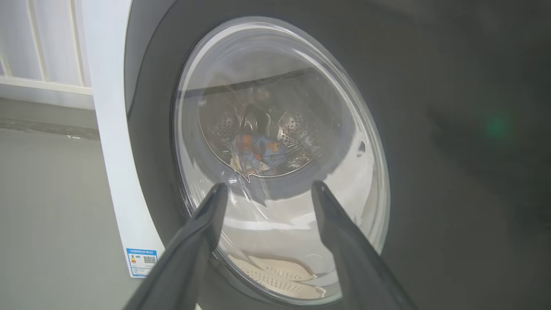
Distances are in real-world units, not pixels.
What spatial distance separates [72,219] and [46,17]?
80.3 centimetres

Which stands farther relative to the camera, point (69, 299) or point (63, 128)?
point (63, 128)

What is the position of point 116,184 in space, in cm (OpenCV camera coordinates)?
(-29.0, 6.3, 37.7)

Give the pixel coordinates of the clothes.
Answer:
[253, 150]

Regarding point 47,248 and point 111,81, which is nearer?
point 111,81

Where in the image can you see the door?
(430, 129)

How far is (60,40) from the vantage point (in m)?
0.80

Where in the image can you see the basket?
(279,275)

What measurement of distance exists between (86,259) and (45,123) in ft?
2.64

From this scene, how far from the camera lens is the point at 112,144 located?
34.5 cm

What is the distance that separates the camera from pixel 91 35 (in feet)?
0.87

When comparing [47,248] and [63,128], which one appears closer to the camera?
[47,248]

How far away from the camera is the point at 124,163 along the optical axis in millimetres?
360

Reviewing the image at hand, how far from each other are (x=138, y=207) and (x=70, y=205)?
506 millimetres

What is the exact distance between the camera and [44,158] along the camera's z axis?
0.85 meters

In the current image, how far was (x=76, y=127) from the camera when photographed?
37.37 inches

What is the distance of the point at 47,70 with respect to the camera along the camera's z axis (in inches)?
33.33

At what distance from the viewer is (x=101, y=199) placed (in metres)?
0.73

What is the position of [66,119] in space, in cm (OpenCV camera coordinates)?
(-99.5, -15.0, 96.0)

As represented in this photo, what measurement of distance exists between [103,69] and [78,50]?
2.724 ft
